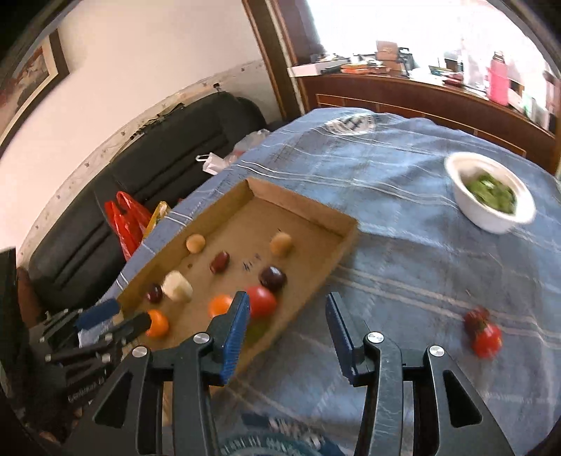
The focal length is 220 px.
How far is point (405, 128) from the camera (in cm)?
38.5
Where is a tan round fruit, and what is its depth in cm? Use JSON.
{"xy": [195, 242], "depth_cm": 29.0}
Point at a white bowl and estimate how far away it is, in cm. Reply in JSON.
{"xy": [464, 167], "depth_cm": 22.2}
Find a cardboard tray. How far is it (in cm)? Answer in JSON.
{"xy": [240, 223], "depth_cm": 31.6}
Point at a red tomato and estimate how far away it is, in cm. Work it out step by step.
Location: (262, 300)
Edge pixels: (258, 285), (265, 316)
Size in pixels = sqrt((265 - 258)^2 + (316 - 285)^2) = 32 px
Physical size ≈ 3.1 cm
Distance = focal length * physical size / size in pixels = 220 * 3.1 / 32 = 21.3 cm
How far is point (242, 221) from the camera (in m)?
0.319
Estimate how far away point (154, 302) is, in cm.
25.4
